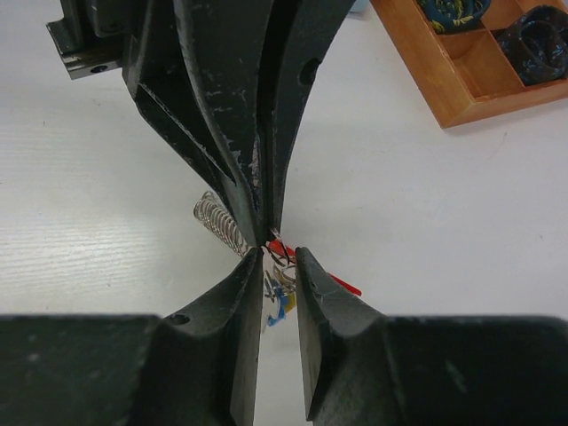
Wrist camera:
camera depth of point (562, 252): 38 centimetres
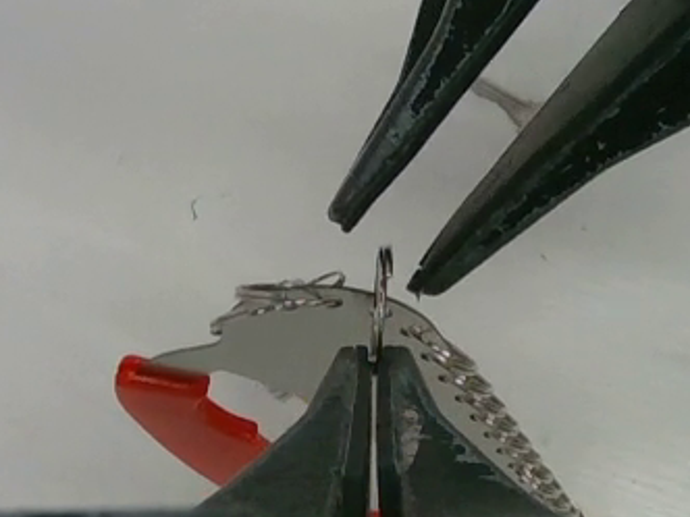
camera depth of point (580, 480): 26 centimetres
